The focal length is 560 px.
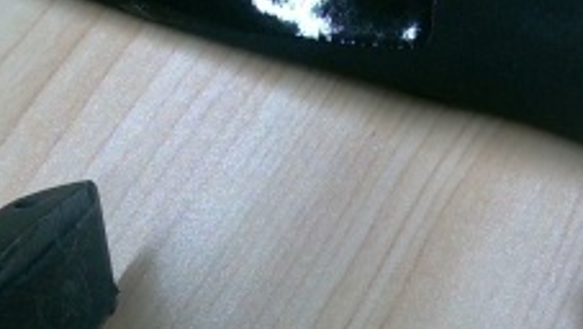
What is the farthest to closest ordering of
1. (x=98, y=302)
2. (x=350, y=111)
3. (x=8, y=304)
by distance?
(x=350, y=111) → (x=98, y=302) → (x=8, y=304)

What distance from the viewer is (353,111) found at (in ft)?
0.365

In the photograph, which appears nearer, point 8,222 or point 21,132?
point 8,222

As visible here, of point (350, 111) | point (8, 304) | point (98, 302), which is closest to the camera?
point (8, 304)

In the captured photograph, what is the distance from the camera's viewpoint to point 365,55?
0.110 m

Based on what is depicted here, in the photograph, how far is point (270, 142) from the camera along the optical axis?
0.359 feet

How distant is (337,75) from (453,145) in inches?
1.08

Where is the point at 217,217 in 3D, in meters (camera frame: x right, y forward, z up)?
(-0.013, 0.103, -0.010)

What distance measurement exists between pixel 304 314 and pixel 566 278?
0.152 ft

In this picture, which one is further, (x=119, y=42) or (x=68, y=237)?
(x=119, y=42)

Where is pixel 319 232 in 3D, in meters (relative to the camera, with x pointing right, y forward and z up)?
(0.005, 0.100, -0.012)

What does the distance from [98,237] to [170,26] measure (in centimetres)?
5.5

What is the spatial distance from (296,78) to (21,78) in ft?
0.183

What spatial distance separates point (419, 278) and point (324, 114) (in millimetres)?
37

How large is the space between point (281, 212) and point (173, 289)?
23 mm

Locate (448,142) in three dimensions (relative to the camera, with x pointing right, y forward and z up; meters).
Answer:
(0.030, 0.106, 0.004)

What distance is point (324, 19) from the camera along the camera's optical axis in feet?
0.367

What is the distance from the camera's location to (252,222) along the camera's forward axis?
0.102 metres

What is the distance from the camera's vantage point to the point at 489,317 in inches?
3.57

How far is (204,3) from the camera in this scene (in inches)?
4.67

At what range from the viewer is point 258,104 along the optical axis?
114 mm

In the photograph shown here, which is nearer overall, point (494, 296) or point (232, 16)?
point (494, 296)

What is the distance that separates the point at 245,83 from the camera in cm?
11.6
